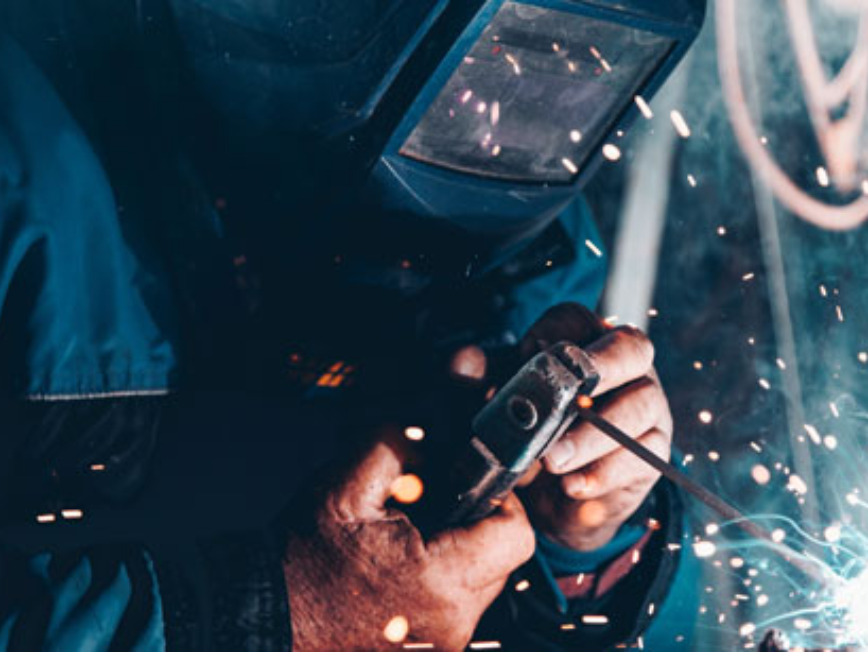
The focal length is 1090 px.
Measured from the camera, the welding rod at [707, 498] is 55.6 centimetres away.
